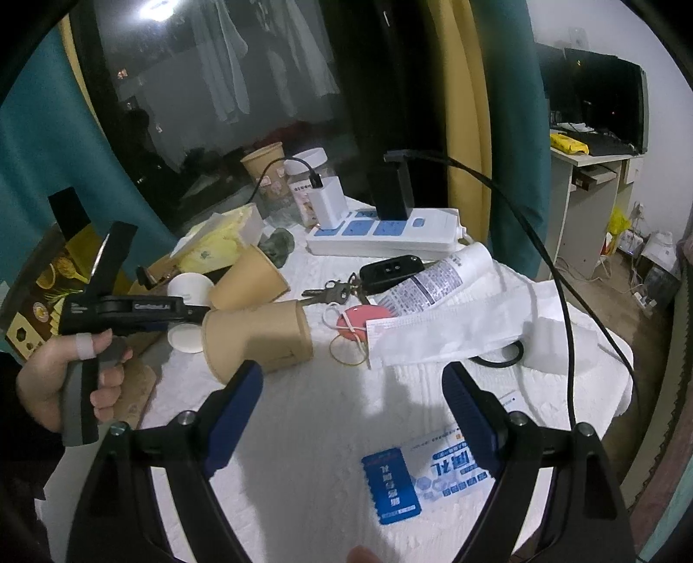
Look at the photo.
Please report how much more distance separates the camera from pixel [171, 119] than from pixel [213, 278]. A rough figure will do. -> 18 cm
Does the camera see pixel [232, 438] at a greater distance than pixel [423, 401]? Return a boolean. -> false
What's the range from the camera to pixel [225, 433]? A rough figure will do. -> 7 cm
